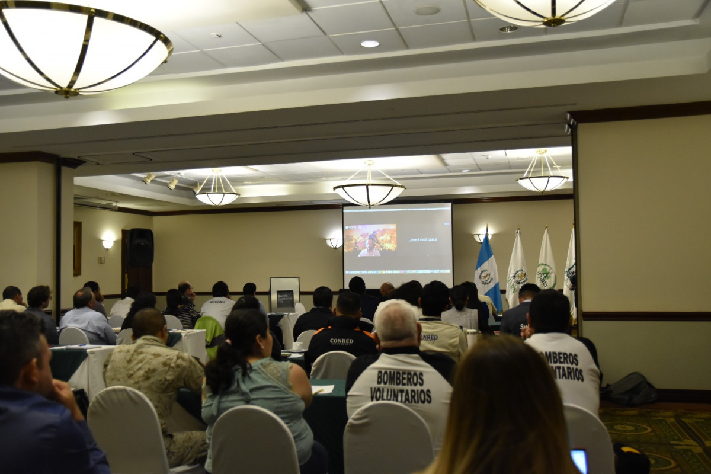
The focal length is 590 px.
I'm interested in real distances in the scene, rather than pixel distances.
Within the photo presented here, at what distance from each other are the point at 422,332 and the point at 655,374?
331 cm

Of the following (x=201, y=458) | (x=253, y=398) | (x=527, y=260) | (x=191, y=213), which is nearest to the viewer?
(x=253, y=398)

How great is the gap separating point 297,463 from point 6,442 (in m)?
1.17

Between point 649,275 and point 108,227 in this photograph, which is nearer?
point 649,275

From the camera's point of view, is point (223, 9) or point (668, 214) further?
point (668, 214)

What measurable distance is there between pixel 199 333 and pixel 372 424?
3573mm

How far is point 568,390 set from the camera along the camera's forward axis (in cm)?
288

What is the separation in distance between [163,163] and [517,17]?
7.02 metres

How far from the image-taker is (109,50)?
11.4 ft

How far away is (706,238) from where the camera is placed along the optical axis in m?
6.01

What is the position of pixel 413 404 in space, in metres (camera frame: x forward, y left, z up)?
(2.62, -0.26, -0.75)

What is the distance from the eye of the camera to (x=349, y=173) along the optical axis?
1214cm

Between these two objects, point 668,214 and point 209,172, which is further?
point 209,172

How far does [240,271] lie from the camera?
15234 mm

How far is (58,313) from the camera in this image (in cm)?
821

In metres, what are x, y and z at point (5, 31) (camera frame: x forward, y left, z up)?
(3.29, 1.95, 1.15)

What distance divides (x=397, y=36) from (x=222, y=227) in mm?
10963

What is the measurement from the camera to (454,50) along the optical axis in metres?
5.51

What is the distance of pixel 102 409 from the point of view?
2.85 metres

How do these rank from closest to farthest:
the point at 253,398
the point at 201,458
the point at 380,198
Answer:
the point at 253,398
the point at 201,458
the point at 380,198

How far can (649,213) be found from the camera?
241 inches

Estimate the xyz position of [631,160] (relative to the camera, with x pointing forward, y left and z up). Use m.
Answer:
(6.18, -2.89, 0.80)

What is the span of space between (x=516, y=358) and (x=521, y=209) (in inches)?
500
